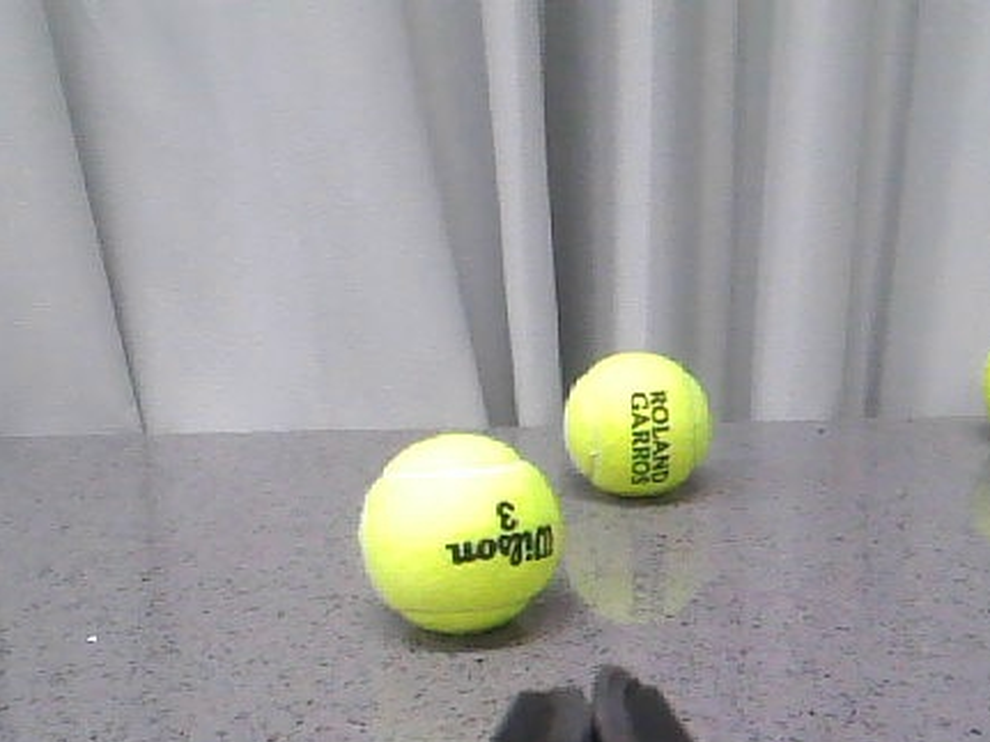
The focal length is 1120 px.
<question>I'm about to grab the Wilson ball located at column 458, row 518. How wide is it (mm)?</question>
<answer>68</answer>
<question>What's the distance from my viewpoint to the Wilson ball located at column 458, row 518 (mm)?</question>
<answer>362</answer>
